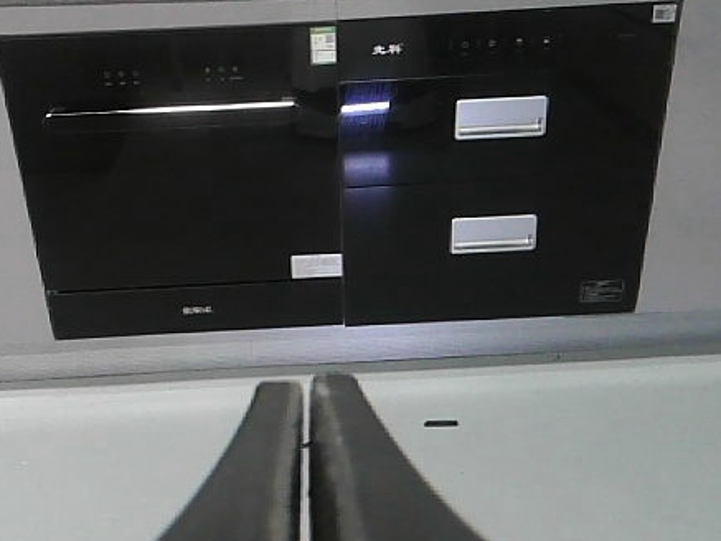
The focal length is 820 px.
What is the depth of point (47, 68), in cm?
141.0
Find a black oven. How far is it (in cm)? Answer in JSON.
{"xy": [177, 149], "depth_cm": 147.6}
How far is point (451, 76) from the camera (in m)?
1.437
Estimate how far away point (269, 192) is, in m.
1.521
